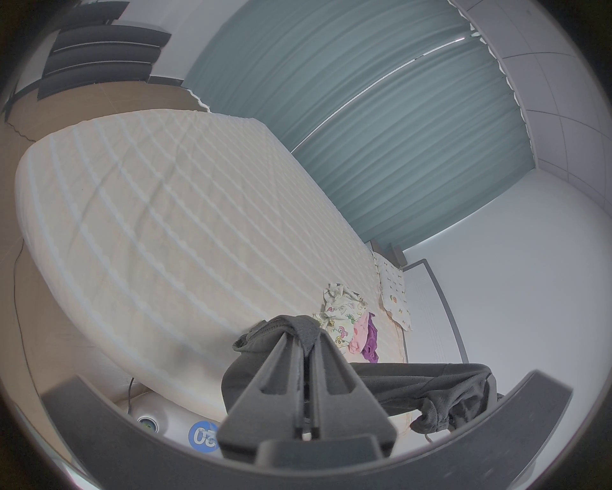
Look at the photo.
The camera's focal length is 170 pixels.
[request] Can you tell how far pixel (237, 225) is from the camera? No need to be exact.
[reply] About 0.48 m.
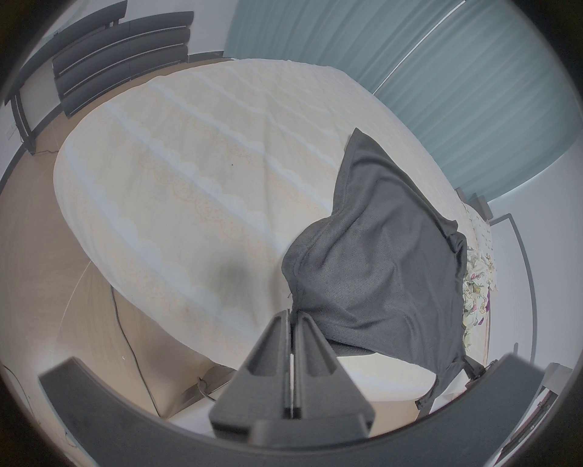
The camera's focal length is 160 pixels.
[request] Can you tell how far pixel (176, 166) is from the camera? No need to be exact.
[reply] About 0.12 m.
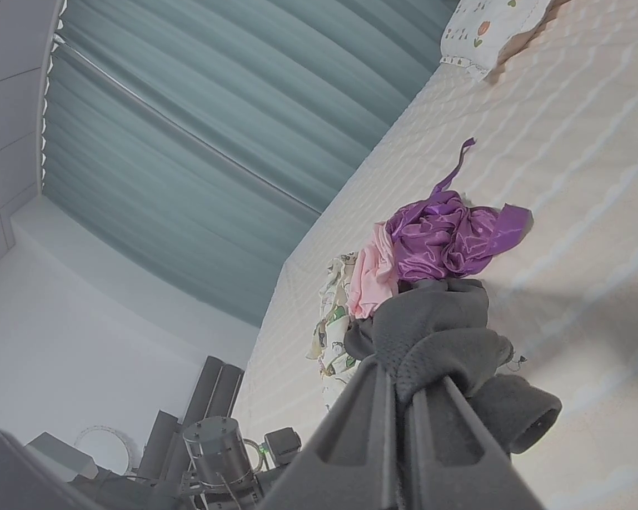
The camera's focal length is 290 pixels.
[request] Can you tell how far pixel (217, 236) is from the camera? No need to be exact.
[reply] About 2.40 m.
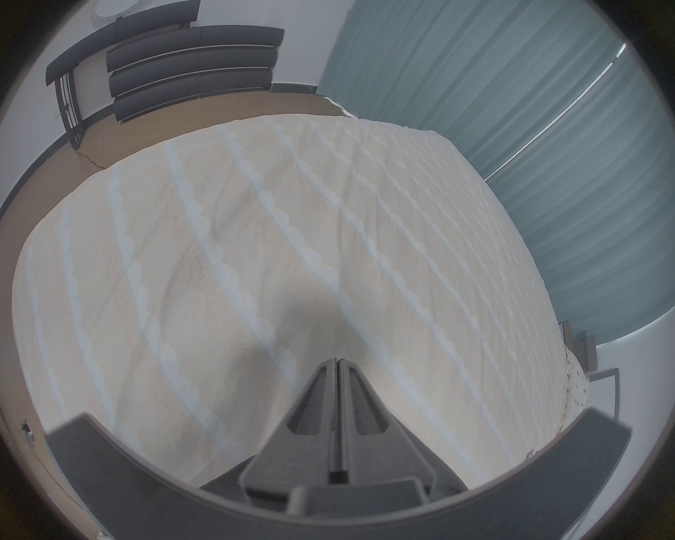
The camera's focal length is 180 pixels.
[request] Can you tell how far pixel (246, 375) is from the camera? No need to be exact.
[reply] About 0.12 m.
